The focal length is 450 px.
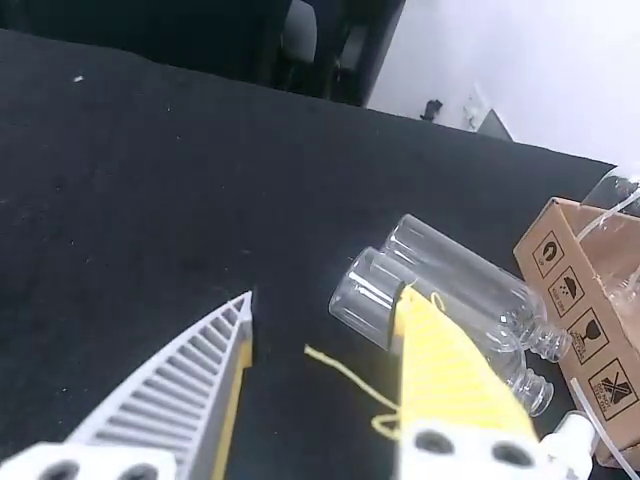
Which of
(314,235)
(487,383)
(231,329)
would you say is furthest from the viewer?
(314,235)

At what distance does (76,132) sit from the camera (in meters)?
0.32

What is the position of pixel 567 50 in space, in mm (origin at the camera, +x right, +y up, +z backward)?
(628, 443, -1096)

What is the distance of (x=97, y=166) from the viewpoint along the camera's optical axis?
0.970 feet

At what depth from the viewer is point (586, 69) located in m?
1.03

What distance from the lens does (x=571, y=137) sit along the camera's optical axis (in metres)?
1.05

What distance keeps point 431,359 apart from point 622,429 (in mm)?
199

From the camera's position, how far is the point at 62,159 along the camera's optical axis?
29.3 cm

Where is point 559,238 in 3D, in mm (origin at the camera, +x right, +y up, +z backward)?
(170, -3, -306)

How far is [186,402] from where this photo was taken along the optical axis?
3.51 inches

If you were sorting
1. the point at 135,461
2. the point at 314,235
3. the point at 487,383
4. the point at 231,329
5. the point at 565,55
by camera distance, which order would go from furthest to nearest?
the point at 565,55 → the point at 314,235 → the point at 231,329 → the point at 487,383 → the point at 135,461

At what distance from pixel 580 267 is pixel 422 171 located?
14.5cm

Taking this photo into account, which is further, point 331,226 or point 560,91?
point 560,91

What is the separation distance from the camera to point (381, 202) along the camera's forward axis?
34.1 centimetres

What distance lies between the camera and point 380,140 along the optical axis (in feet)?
1.32

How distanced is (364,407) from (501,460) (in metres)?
0.16

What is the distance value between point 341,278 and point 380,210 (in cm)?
7.9

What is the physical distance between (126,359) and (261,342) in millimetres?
64

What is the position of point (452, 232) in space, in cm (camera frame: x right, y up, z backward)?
(10.8, 0.1, -33.6)

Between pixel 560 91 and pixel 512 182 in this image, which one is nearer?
pixel 512 182

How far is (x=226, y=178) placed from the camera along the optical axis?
1.041 feet

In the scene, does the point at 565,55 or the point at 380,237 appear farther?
the point at 565,55

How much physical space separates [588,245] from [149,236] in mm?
299
